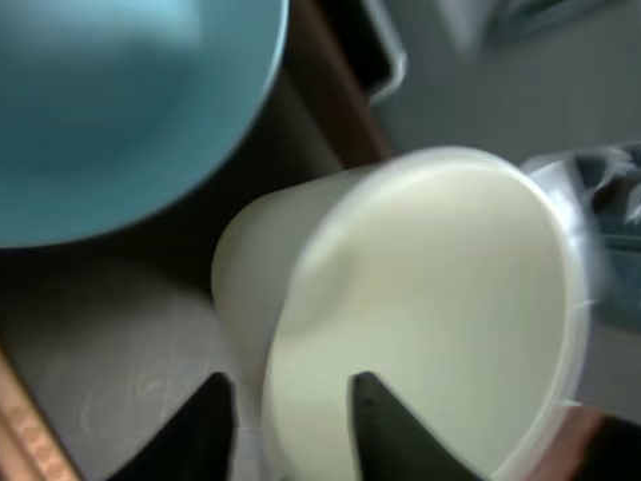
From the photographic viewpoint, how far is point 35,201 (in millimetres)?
104

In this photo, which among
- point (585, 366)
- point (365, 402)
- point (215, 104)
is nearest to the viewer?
point (365, 402)

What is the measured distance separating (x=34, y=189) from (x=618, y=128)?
14.9 cm

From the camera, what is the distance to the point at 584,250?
0.467 feet

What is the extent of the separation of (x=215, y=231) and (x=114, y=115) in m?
0.049

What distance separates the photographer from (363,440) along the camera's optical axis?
0.252 ft

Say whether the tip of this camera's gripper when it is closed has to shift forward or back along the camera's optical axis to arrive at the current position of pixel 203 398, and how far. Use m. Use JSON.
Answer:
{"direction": "back", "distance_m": 0.018}

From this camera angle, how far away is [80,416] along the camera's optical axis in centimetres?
13.2

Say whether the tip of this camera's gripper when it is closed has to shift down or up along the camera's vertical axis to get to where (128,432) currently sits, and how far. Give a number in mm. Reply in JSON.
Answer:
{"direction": "down", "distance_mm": 30}

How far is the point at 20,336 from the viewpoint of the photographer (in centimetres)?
12.2

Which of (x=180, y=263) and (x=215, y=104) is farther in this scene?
(x=180, y=263)

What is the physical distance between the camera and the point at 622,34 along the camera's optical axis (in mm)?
92

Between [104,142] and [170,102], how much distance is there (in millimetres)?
24

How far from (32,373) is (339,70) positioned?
141 mm

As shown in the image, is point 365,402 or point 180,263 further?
point 180,263

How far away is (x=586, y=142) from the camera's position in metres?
0.112

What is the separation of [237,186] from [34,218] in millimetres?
70

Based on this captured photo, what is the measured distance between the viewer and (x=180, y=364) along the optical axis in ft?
0.478

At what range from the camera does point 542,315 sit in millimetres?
102

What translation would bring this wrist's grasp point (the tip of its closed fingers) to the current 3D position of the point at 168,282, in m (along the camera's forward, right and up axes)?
(0.047, -0.043, 0.020)

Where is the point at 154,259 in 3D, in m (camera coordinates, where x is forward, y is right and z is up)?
(0.139, -0.055, -0.006)

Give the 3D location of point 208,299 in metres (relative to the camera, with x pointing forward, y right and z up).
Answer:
(0.149, -0.039, -0.021)

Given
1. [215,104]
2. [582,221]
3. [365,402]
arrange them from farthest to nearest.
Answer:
[582,221] → [215,104] → [365,402]

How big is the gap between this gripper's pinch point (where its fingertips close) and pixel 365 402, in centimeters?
2.3

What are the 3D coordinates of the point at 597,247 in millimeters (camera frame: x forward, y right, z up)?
(143, 87, -2)

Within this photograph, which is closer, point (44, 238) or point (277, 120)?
point (44, 238)

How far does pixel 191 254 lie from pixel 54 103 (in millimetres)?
62
